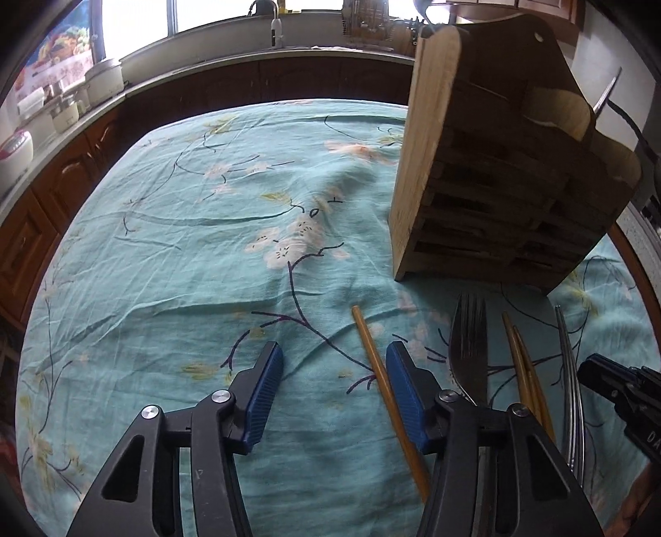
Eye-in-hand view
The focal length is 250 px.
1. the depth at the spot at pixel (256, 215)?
7.4 inches.
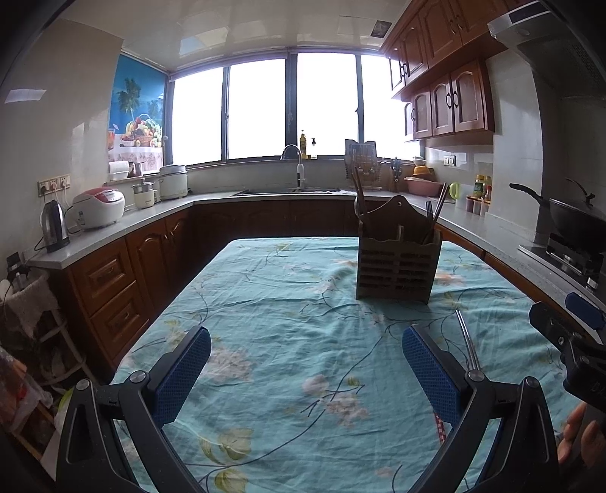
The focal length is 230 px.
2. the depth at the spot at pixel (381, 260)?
16.6 inches.
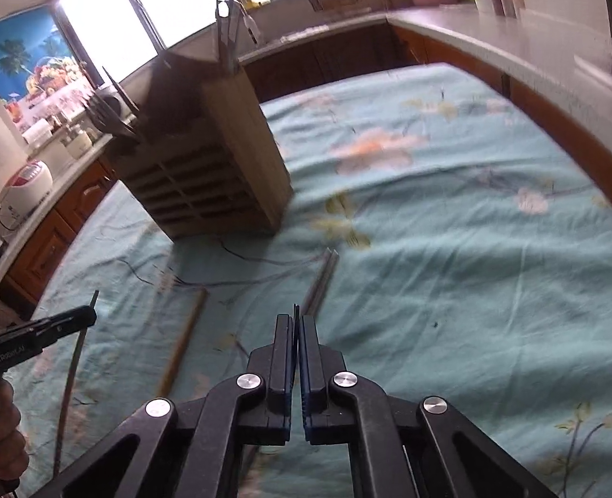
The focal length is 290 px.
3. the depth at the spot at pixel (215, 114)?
6.7 inches.
